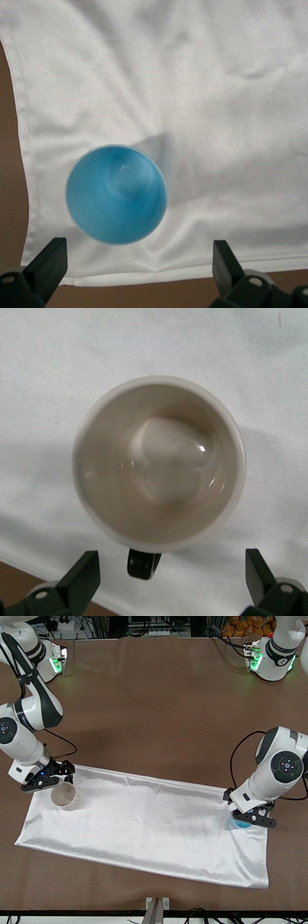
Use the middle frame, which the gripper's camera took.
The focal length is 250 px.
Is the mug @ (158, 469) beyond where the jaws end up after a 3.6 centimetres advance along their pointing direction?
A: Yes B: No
A
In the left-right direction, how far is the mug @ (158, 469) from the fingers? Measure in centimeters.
Left: 1.5 centimetres.
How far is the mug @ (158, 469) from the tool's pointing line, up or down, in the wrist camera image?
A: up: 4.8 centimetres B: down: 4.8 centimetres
A
